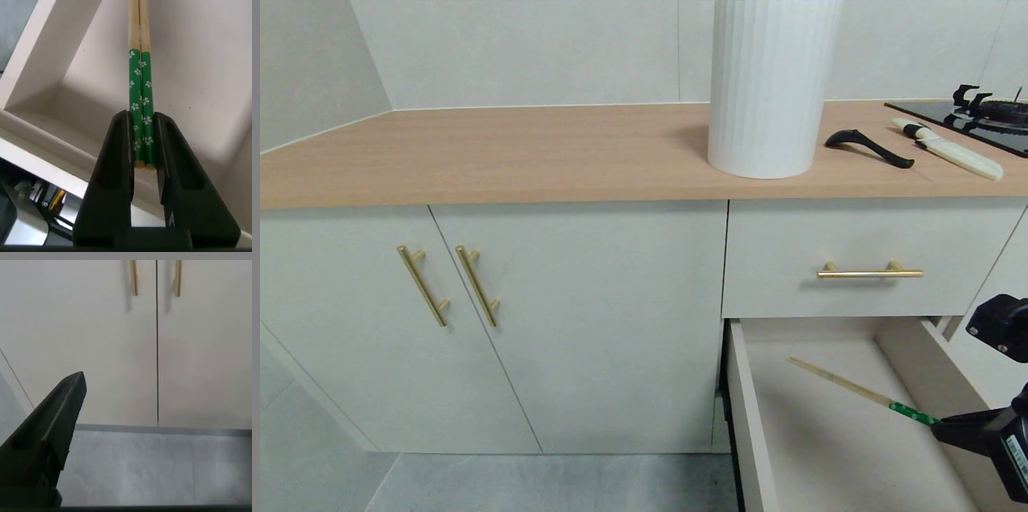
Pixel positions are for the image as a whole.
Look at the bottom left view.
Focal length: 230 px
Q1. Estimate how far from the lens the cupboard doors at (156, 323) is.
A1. 47.4cm.

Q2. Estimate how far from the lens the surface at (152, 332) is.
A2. 49.0cm.

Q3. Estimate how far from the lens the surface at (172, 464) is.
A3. 73.9cm.

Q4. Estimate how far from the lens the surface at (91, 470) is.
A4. 77.2cm.

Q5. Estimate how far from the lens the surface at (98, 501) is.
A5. 69.7cm.

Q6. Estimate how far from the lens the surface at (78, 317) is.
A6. 49.7cm.

